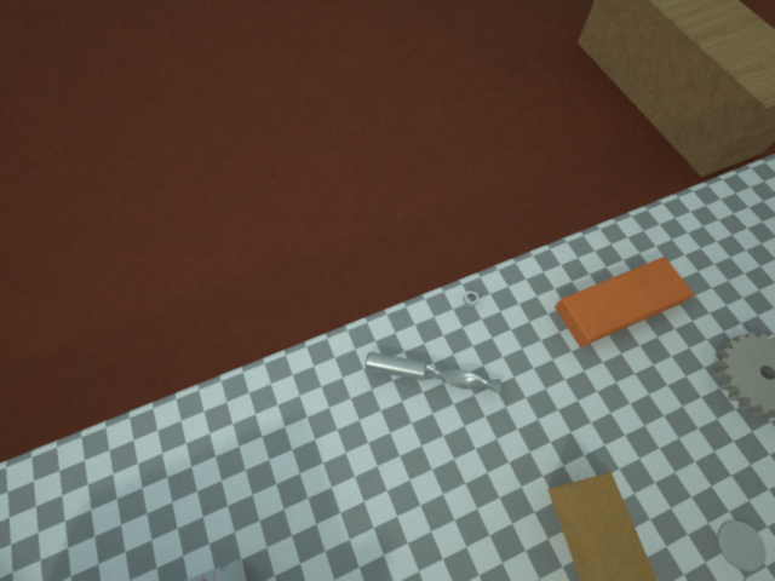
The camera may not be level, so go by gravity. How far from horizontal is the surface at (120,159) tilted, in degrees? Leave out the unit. 0
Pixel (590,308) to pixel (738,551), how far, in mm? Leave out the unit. 152
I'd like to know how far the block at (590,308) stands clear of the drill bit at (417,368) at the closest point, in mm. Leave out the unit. 60
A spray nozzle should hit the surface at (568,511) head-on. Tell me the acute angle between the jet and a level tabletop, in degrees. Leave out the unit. 0
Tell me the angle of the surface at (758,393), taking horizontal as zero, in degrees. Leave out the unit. 0
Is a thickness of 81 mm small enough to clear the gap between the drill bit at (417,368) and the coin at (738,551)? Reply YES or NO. YES.
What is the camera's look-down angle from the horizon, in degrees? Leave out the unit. 65
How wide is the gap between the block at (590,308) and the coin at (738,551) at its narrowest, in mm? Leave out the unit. 119
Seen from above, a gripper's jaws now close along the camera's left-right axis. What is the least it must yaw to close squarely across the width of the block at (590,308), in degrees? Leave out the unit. 68
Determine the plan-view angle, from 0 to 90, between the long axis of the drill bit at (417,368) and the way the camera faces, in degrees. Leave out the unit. 78
